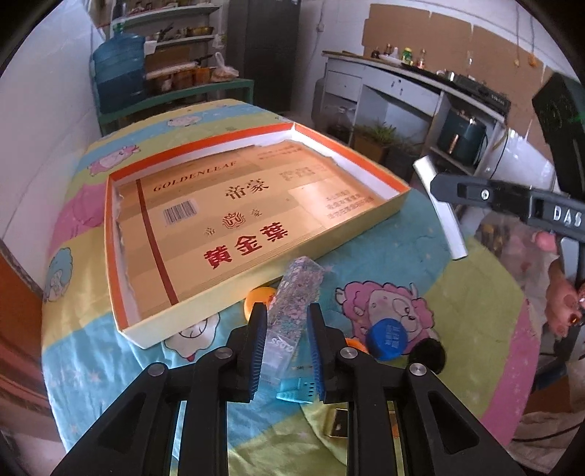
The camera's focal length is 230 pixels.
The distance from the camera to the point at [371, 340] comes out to fourteen centimetres.
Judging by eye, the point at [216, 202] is twenty-two centimetres from the camera.
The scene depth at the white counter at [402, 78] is eighty-three centimetres.
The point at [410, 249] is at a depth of twenty-one centimetres.
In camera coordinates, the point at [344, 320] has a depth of fifteen centimetres.
